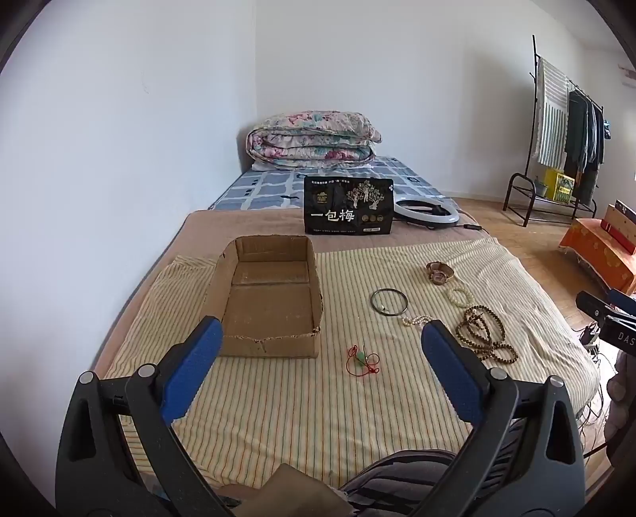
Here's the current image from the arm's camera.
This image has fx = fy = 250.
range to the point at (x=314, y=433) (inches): 9.4
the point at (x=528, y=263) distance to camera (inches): 42.3
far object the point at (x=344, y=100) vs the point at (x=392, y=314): point at (x=344, y=100)
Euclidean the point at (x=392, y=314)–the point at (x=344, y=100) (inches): 64.6
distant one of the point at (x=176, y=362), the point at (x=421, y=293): point at (x=421, y=293)
